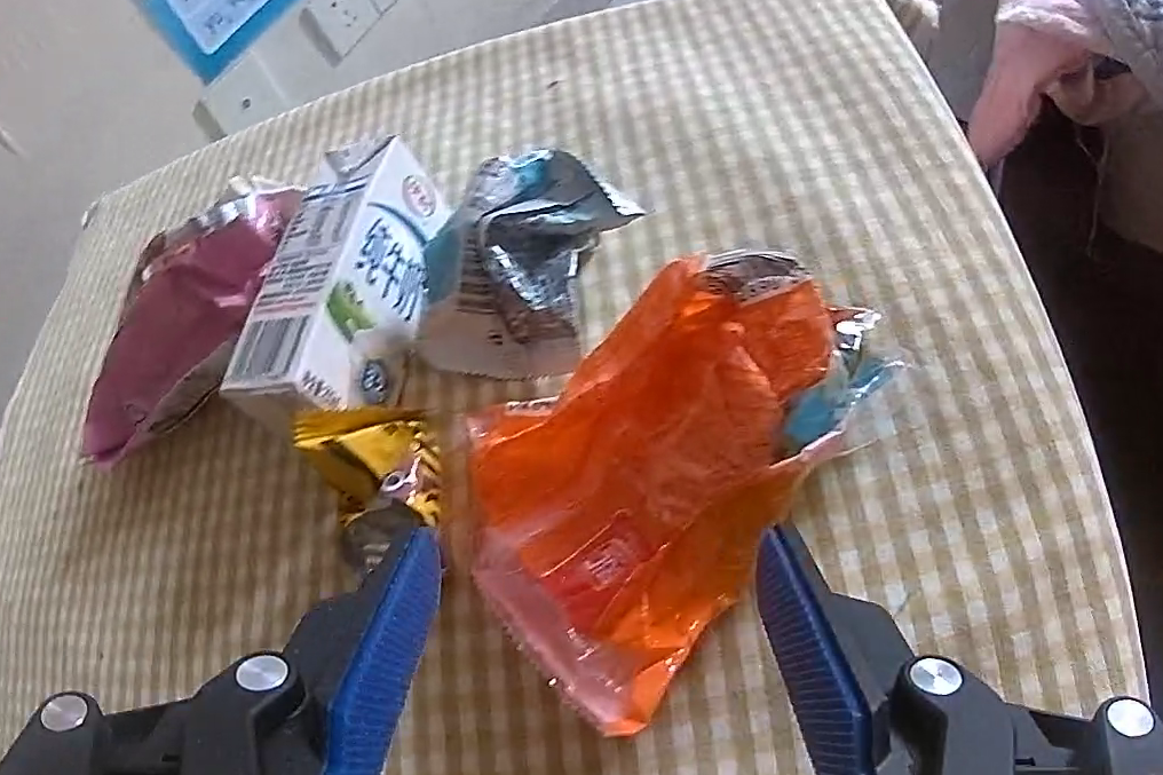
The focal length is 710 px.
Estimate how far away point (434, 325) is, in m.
0.240
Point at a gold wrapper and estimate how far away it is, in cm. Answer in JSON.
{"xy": [371, 457], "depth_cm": 19.9}
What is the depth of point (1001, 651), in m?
0.149
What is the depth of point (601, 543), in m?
0.165
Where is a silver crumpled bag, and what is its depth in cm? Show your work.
Pixel: (520, 258)
Opposite edges: (471, 374), (569, 154)
Apparent size = sqrt((569 - 471)^2 + (374 - 154)^2) = 241 px
Real size ≈ 8.4 cm
Depth = focal length * real size / apparent size = 710 * 8.4 / 241 = 24.7 cm
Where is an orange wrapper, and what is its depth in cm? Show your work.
Pixel: (640, 475)
Opposite edges: (511, 633), (794, 259)
Apparent size = sqrt((794 - 511)^2 + (633 - 259)^2) = 469 px
Real size ≈ 11.1 cm
Depth = focal length * real size / apparent size = 710 * 11.1 / 469 = 16.8 cm
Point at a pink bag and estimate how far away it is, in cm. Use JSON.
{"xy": [175, 314], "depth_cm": 24.2}
